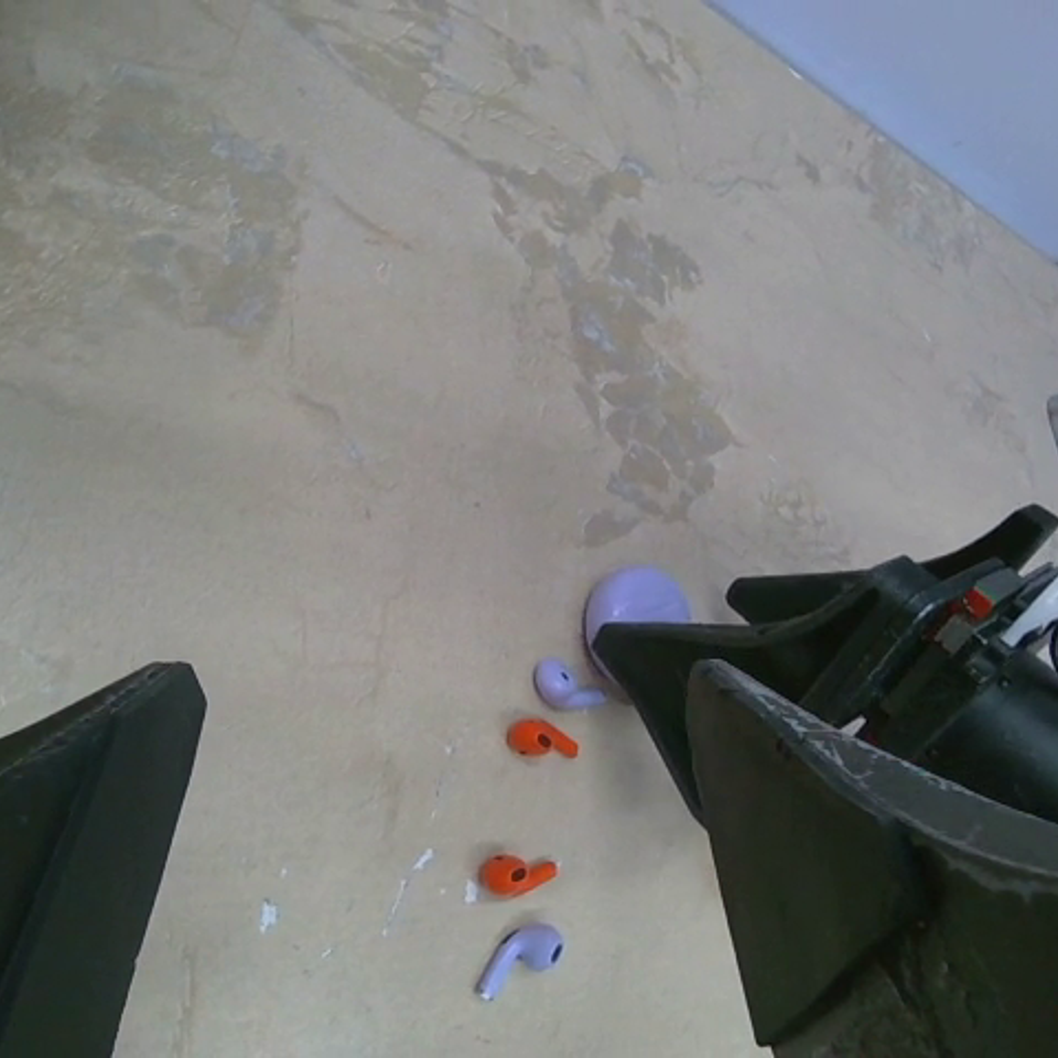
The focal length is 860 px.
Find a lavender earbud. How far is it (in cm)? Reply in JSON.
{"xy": [538, 946], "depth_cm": 29.2}
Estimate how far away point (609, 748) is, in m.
0.337
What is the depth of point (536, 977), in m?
0.298
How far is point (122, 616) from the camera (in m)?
0.246
